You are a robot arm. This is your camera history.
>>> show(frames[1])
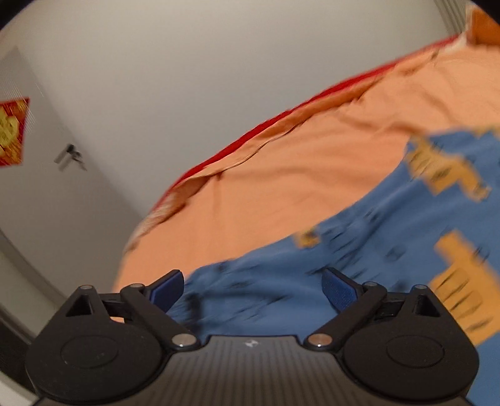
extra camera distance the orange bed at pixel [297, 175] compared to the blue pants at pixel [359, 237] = 4.1 in
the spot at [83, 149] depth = 43.0 in
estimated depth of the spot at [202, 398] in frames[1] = 1.5 in
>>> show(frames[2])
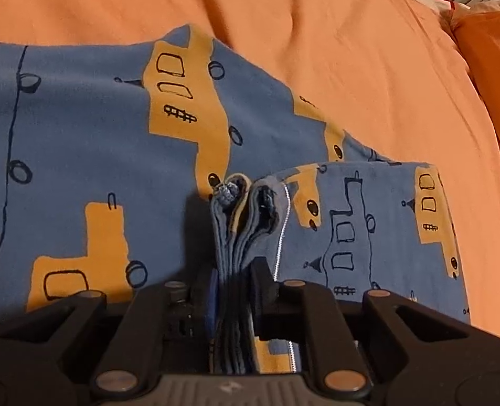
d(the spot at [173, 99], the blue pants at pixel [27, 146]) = 2.7 in
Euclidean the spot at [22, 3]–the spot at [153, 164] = 4.2 in
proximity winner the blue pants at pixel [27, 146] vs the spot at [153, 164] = the blue pants at pixel [27, 146]
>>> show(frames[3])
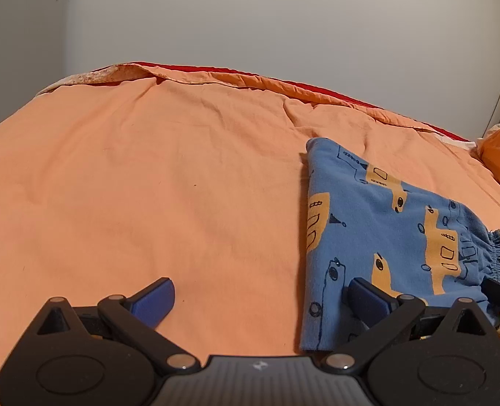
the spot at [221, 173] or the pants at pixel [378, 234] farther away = the spot at [221, 173]
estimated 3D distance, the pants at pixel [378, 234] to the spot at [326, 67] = 56.5 in
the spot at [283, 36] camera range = 47.7 in
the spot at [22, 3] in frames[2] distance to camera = 5.8 in
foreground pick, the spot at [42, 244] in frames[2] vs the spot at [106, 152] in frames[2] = the spot at [42, 244] in frames[2]
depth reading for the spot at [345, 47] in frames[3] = 50.0 in
